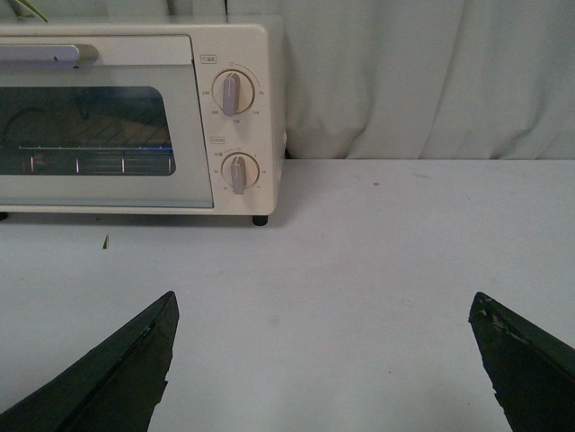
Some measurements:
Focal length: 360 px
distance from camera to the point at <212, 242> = 15.2 inches
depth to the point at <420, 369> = 10.1 inches
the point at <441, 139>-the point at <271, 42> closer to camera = the point at <271, 42>
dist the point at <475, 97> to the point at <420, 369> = 16.1 inches
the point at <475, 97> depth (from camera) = 19.8 inches
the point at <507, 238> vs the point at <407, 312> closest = the point at <407, 312>
